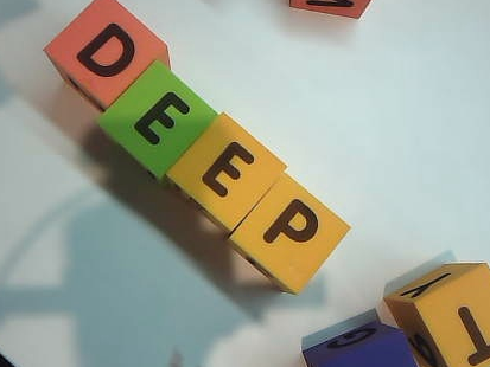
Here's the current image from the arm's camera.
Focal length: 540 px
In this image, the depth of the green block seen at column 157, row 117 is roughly 0.308m.
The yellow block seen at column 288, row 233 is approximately 0.049m in width.
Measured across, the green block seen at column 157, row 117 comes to 0.048m.
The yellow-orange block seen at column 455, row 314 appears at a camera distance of 0.305m.
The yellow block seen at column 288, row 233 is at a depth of 0.304m.
